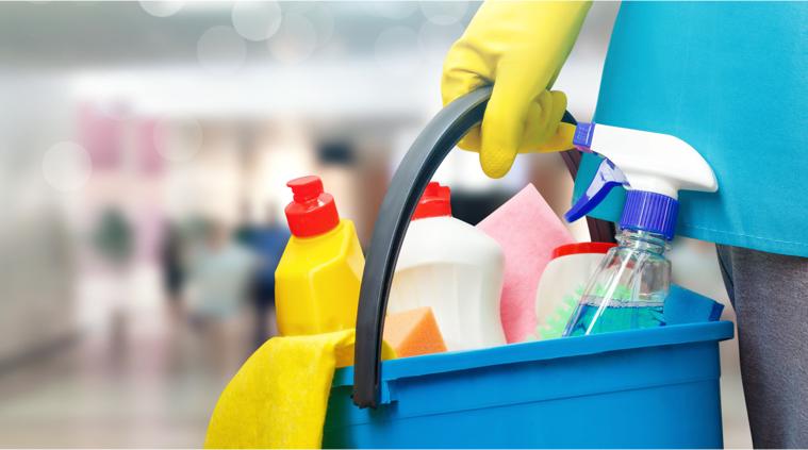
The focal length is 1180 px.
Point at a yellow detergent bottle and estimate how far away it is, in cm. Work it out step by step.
Location: (317, 264)
Opposite edges: (317, 177), (317, 332)
Size in pixels = 332 - 177 = 155 px
True size ≈ 11.1 cm
Depth = focal length · true size / size in pixels = 1180 · 11.1 / 155 = 84.5 cm
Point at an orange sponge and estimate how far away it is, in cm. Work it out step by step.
Location: (413, 333)
Opposite edges: (384, 327), (442, 338)
Size in pixels = √((442 - 384)² + (338 - 327)²) = 59 px
True size ≈ 4.1 cm
Depth = focal length · true size / size in pixels = 1180 · 4.1 / 59 = 82.0 cm
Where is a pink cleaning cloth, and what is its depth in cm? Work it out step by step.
Location: (524, 254)
Opposite edges: (515, 342), (530, 184)
Size in pixels = √((530 - 515)² + (342 - 184)²) = 159 px
True size ≈ 13.0 cm
Depth = focal length · true size / size in pixels = 1180 · 13.0 / 159 = 96.5 cm
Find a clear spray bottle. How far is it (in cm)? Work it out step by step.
Location: (639, 223)
Opposite edges: (615, 330), (649, 134)
Size in pixels = √((649 - 615)² + (330 - 134)²) = 199 px
True size ≈ 13.2 cm
Depth = focal length · true size / size in pixels = 1180 · 13.2 / 199 = 78.3 cm
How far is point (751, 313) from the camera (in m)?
0.776
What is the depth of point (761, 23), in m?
0.740
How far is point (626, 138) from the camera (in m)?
0.779
